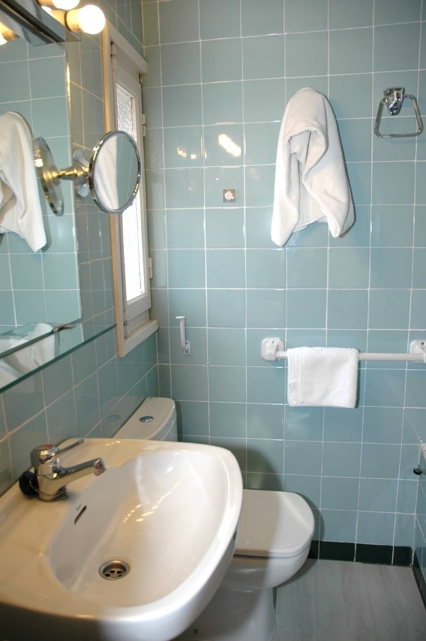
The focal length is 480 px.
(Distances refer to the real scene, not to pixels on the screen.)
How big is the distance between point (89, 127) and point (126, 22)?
1.90ft

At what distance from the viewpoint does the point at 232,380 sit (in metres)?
2.08

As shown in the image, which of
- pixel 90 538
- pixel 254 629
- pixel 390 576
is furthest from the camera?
pixel 390 576

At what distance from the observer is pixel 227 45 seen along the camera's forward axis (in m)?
1.85

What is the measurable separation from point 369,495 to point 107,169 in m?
1.70

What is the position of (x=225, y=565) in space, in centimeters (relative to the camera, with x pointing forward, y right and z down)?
(88, 2, 45)

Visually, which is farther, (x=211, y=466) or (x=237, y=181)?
(x=237, y=181)

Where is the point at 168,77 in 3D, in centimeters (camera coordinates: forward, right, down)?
(190, -18, -97)

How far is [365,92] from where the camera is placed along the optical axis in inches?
70.9

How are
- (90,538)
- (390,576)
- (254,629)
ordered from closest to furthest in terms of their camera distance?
(90,538)
(254,629)
(390,576)

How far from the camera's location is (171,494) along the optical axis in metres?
1.19

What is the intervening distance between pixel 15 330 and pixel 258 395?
126 centimetres

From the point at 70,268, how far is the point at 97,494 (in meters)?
0.58

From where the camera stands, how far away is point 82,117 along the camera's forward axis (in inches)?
53.4

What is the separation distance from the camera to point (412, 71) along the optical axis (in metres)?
1.77

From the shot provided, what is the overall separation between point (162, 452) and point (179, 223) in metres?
1.07

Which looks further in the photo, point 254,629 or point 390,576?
point 390,576

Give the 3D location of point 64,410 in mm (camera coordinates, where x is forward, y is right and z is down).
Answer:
(1256, -390, 238)

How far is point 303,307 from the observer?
1973 mm

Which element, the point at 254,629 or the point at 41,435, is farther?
the point at 254,629

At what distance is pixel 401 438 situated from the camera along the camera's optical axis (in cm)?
202

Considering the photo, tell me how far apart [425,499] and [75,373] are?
1491 mm

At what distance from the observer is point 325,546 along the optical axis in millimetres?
2135
